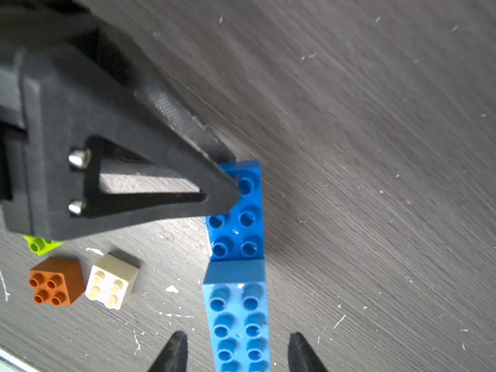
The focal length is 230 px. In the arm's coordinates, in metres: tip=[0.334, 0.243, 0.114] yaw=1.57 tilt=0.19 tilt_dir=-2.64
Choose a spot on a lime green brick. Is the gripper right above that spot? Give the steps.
Lime green brick: pixel (40, 247)
Going straight down, the gripper lands at: (263, 307)
Offset right in the picture ≈ -0.177 m
Offset up in the picture ≈ -0.004 m
Picture right, in the arm's axes = (cos(yaw), sin(yaw)) = (cos(1.57), sin(1.57)) = (0.001, 1.000)
Picture up, in the arm's axes = (-sin(yaw), cos(yaw)) = (-1.000, 0.001)
Move = offset right * picture right + offset up * picture up = -0.177 * (0.001, 1.000) + (-0.004) * (-1.000, 0.001) = (0.004, -0.177) m
New position = tip + move = (0.334, 0.243) + (0.004, -0.177) = (0.338, 0.066) m
Length of the move = sqrt(0.004^2 + (-0.177)^2) = 0.177 m
Lined up (within 0.02 m)? 0.177 >= 0.02, so no
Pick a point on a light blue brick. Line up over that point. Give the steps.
Light blue brick: pixel (234, 281)
Going straight down, the gripper lands at: (263, 307)
Offset right in the picture ≈ -0.014 m
Offset up in the picture ≈ 0.012 m
Picture right, in the arm's axes = (cos(yaw), sin(yaw)) = (cos(1.57), sin(1.57)) = (0.001, 1.000)
Picture up, in the arm's axes = (-sin(yaw), cos(yaw)) = (-1.000, 0.001)
Move = offset right * picture right + offset up * picture up = -0.014 * (0.001, 1.000) + 0.012 * (-1.000, 0.001) = (-0.012, -0.014) m
New position = tip + move = (0.334, 0.243) + (-0.012, -0.014) = (0.322, 0.229) m
Length of the move = sqrt((-0.012)^2 + (-0.014)^2) = 0.018 m
Already lined up (within 0.02 m)? 0.018 < 0.02, so yes
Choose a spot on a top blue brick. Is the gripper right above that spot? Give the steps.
Top blue brick: pixel (234, 231)
Going straight down, the gripper lands at: (263, 307)
Offset right in the picture ≈ -0.016 m
Offset up in the picture ≈ 0.031 m
Picture right, in the arm's axes = (cos(yaw), sin(yaw)) = (cos(1.57), sin(1.57)) = (0.001, 1.000)
Picture up, in the arm's axes = (-sin(yaw), cos(yaw)) = (-1.000, 0.001)
Move = offset right * picture right + offset up * picture up = -0.016 * (0.001, 1.000) + 0.031 * (-1.000, 0.001) = (-0.031, -0.016) m
New position = tip + move = (0.334, 0.243) + (-0.031, -0.016) = (0.303, 0.227) m
Length of the move = sqrt((-0.031)^2 + (-0.016)^2) = 0.035 m
Lined up (within 0.02 m)? 0.035 >= 0.02, so no
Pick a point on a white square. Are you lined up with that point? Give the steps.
White square: pixel (112, 273)
Going straight down, the gripper lands at: (263, 307)
Offset right in the picture ≈ -0.126 m
Offset up in the picture ≈ -0.027 m (measured in the arm's xy plane; from this camera angle, the point appears above the landing spot)
Picture right, in the arm's axes = (cos(yaw), sin(yaw)) = (cos(1.57), sin(1.57)) = (0.001, 1.000)
Picture up, in the arm's axes = (-sin(yaw), cos(yaw)) = (-1.000, 0.001)
Move = offset right * picture right + offset up * picture up = -0.126 * (0.001, 1.000) + (-0.027) * (-1.000, 0.001) = (0.027, -0.126) m
New position = tip + move = (0.334, 0.243) + (0.027, -0.126) = (0.361, 0.117) m
Length of the move = sqrt(0.027^2 + (-0.126)^2) = 0.129 m
Lined up (within 0.02 m)? 0.129 >= 0.02, so no
